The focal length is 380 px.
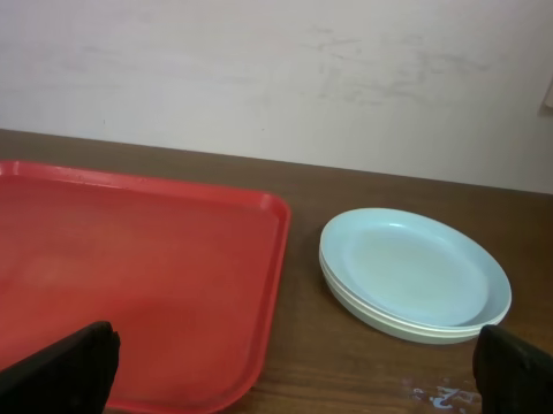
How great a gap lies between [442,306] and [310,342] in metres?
0.14

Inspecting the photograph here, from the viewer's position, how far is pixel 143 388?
0.882 feet

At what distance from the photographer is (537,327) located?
1.121ft

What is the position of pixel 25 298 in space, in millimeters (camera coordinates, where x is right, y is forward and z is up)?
(-215, 330, -79)

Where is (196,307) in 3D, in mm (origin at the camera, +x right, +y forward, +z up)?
(-70, 336, -90)

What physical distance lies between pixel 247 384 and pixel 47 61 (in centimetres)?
58.7

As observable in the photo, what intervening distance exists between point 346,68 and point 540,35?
10.55 inches

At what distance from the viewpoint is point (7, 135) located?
63.6 centimetres

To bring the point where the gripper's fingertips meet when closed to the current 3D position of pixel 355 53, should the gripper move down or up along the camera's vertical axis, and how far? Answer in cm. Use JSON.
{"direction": "up", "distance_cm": 25.7}

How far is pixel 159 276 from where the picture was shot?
36.6 centimetres

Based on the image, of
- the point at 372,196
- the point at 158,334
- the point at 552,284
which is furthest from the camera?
the point at 372,196

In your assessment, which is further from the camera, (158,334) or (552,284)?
(552,284)

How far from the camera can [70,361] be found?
0.259ft

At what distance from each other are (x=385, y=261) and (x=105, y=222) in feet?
1.04

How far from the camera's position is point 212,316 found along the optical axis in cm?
32.8

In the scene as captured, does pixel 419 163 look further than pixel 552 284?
Yes

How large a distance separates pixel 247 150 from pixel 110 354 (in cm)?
54.9

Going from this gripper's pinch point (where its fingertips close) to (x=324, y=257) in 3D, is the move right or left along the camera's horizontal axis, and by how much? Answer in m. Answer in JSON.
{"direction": "right", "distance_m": 0.042}

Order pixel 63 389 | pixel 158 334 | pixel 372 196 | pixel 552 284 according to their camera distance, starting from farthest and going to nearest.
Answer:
pixel 372 196 > pixel 552 284 > pixel 158 334 > pixel 63 389

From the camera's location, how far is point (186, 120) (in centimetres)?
61.4

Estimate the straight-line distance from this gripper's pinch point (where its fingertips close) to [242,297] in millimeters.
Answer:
264

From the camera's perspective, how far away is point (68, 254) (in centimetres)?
38.2

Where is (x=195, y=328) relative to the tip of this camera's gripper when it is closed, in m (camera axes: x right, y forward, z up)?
(-0.072, 0.221, -0.067)

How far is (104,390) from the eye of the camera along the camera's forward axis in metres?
0.09

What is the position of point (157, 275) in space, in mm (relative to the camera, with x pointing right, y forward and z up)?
(-115, 367, -66)

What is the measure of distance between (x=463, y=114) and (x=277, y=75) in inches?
11.47
